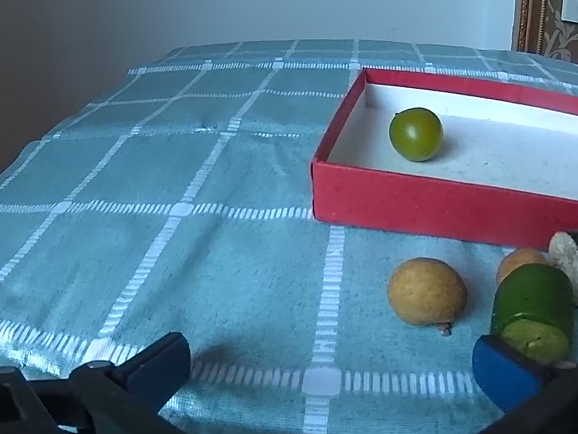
**Is a left pan the correct fix for the teal woven cloth at (161, 210) being off-centre?**
Yes.

**If I add a logo on one half, which half keeps it off the part of the red tray at (528, 162), left or right?**
Left.

**If the camera rolled a full turn around its lens axis, which side of the image would the round green fruit at (414, 131) be on, left or right?**
Right.

